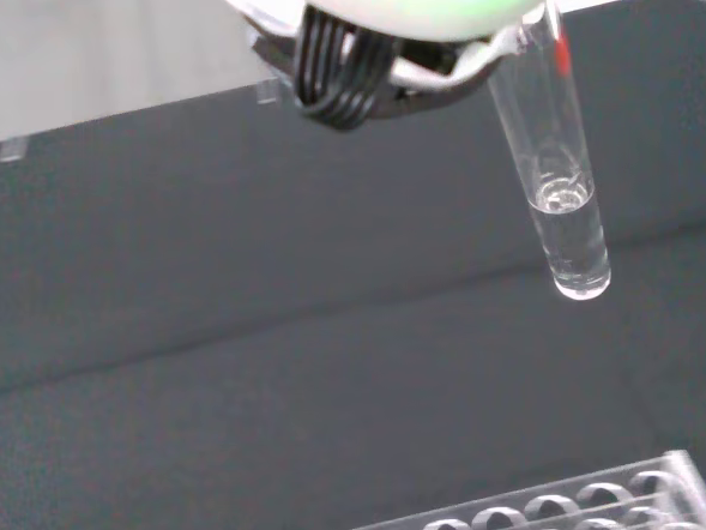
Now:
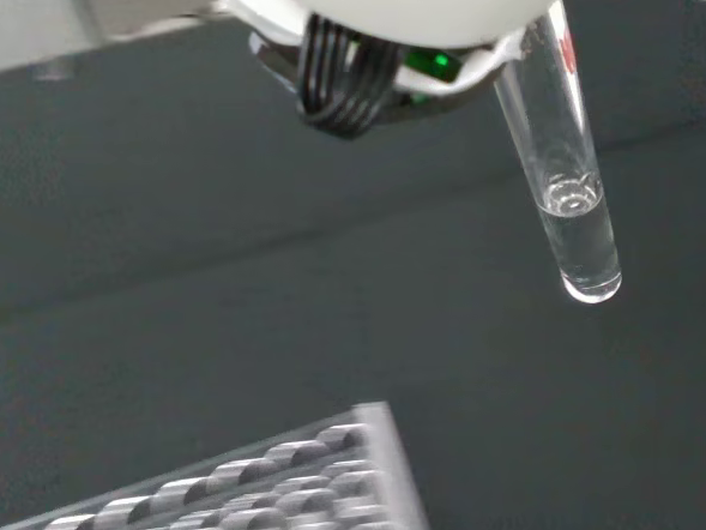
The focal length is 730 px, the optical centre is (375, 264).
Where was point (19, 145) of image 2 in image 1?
[262, 164]
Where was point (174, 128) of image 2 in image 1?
[405, 152]
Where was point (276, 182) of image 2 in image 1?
[511, 209]
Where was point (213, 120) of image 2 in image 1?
[443, 145]
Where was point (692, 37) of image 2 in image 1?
out of view
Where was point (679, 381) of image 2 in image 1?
out of view
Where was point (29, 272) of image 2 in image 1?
[280, 285]
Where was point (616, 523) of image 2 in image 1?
out of view
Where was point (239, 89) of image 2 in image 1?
[466, 114]
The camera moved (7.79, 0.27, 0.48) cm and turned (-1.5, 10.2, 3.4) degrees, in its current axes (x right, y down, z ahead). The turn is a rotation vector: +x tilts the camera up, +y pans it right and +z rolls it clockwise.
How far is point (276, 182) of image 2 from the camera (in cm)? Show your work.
In image 1: (511, 209)
Lens distortion: small
Corrected for the turn = (511, 209) rotated by (1.5, -10.2, -3.4) degrees = (376, 187)
Shift in x = 376 - 276 = 100 px
Pixels from centre = 376 - 375 = 1 px
Depth = (focal length * move right - pixels from centre * move ahead) / shift = (730 * 7.79 - 1 * 0.48) / 100 = (5686.7 - 0.48) / 100 = 5686.22 / 100 = 56.9 cm
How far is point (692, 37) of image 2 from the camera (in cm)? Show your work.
In image 1: out of view, so can't triangulate
Estimated depth ~ 68.2 cm
